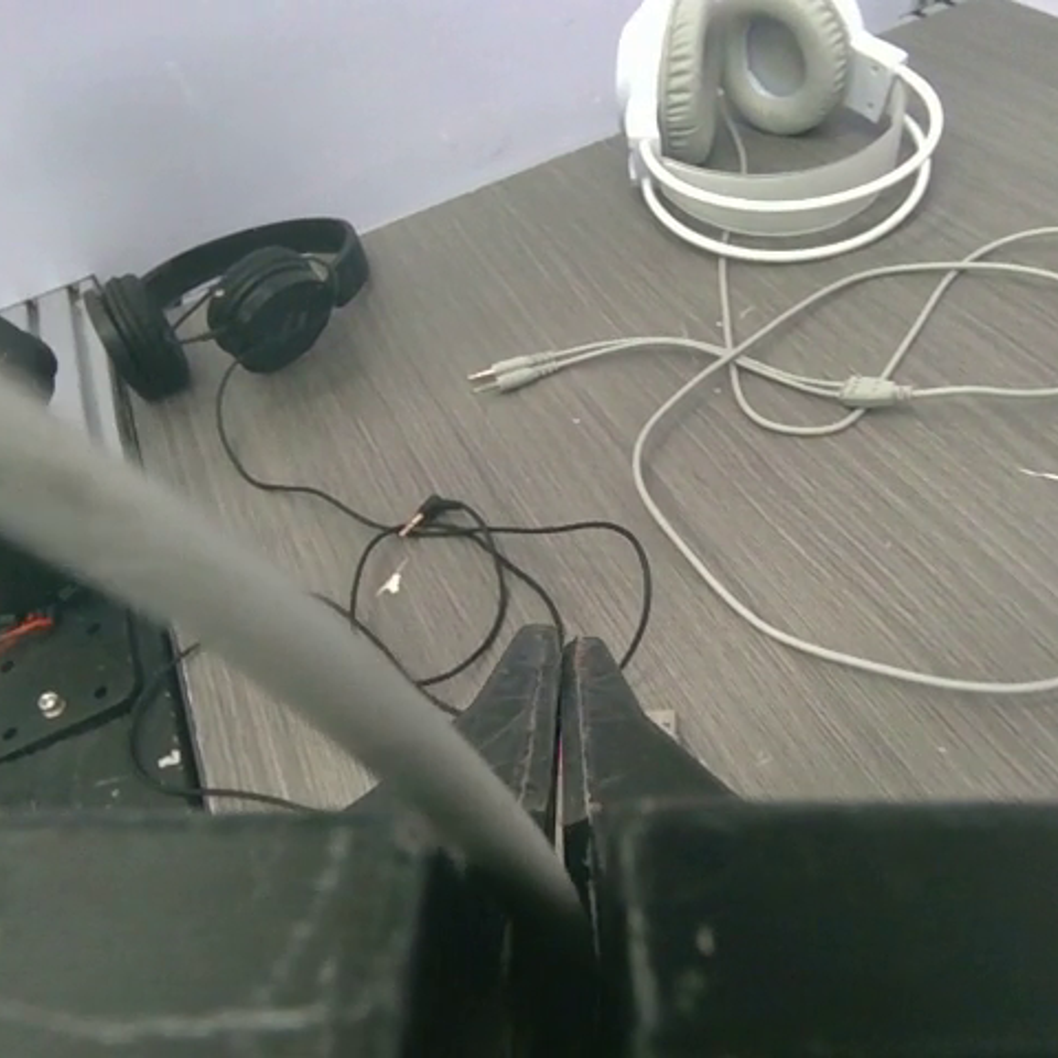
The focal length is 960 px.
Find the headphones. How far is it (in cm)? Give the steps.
Location: (287, 265)
Edge pixels: (107, 350), (367, 264)
Size in the image = √((367 − 107)² + (350 − 264)²) = 274 px
True size ≈ 16.0 cm
Depth = focal length × true size ÷ size in the image = 960 × 16.0 ÷ 274 = 56.1 cm
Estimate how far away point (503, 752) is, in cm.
9.3
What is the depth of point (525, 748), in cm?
9.6
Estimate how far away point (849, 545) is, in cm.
40.4
